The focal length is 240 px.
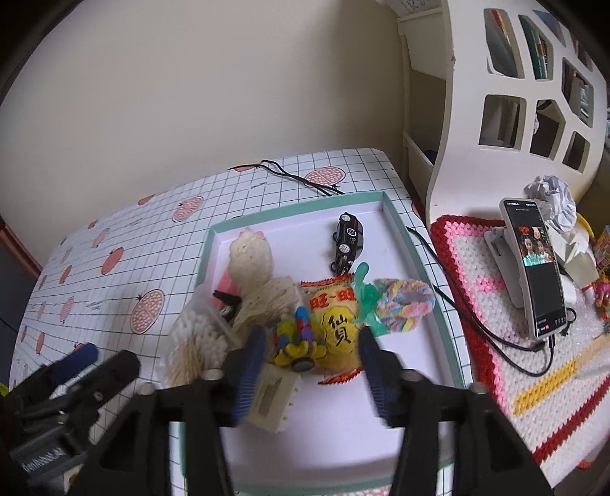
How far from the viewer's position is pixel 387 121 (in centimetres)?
42.6

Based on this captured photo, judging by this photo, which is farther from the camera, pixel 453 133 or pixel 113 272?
pixel 113 272

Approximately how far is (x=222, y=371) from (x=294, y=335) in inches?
3.53

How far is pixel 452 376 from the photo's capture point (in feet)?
0.490

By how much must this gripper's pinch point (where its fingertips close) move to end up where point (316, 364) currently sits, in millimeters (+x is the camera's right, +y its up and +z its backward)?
(5, -37, -41)

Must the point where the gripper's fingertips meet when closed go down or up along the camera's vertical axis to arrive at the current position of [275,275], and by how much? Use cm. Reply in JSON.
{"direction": "up", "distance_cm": 2.9}

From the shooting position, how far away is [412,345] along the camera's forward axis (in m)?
0.187

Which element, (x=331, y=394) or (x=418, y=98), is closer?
(x=331, y=394)

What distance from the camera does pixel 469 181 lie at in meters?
0.225

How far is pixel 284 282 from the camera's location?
7.96 inches

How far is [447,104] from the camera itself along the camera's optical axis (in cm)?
15.7

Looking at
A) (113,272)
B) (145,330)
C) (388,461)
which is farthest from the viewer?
(113,272)

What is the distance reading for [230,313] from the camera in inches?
7.42

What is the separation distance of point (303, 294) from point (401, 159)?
1.501 ft

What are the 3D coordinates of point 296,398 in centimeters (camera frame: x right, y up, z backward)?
(-1.1, -11.0, -17.8)

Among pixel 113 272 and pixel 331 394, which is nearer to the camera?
pixel 331 394

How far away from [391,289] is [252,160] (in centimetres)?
46.9

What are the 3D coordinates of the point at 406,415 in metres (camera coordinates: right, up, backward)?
(0.033, -0.049, -0.062)

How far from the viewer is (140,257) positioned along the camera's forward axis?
0.337 metres

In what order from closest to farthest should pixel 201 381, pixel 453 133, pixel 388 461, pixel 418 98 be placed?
pixel 201 381 < pixel 388 461 < pixel 453 133 < pixel 418 98

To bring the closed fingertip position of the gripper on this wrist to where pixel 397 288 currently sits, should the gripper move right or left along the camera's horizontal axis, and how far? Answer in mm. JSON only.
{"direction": "right", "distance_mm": 76}

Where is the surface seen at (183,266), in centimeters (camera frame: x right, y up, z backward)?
(-17.9, 0.3, -29.9)

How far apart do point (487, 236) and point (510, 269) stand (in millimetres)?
56

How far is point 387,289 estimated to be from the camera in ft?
0.659

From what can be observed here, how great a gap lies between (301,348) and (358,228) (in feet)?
0.470

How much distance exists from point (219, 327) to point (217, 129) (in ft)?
1.564

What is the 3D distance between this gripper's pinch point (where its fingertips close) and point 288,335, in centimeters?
4.1
